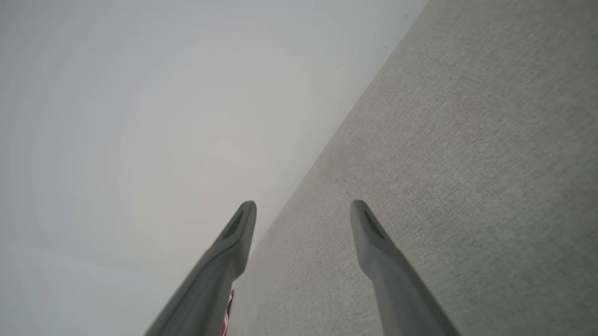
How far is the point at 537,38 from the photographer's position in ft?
0.488

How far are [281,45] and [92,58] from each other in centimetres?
42.3

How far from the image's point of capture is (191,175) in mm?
670

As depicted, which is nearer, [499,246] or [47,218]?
[499,246]

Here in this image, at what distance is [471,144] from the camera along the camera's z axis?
166mm

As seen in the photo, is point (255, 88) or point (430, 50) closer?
point (430, 50)

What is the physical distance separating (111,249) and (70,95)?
579 millimetres

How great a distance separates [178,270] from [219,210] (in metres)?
0.383

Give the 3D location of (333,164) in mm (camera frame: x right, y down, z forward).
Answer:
(56, -5, 359)

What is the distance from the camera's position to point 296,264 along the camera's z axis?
33.4 cm

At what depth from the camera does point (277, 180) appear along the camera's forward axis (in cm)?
68.8

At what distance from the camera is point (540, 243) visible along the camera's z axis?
0.114m

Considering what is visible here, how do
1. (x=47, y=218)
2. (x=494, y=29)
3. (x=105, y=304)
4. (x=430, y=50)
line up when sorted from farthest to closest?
(x=105, y=304) → (x=47, y=218) → (x=430, y=50) → (x=494, y=29)

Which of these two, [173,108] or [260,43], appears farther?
[173,108]

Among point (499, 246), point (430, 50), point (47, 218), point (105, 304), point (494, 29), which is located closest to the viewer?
point (499, 246)

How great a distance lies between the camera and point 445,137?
18.8 centimetres

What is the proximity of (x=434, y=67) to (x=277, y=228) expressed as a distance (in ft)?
1.305

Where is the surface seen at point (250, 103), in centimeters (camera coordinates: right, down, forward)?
(-11.2, -15.4, 56.2)

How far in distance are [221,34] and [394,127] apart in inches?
16.46

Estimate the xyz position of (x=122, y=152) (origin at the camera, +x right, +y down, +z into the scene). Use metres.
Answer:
(-0.475, -0.041, 0.626)

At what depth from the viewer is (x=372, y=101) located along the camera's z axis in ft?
1.088

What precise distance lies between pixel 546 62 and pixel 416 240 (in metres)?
0.145

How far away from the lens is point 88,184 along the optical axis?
678 millimetres
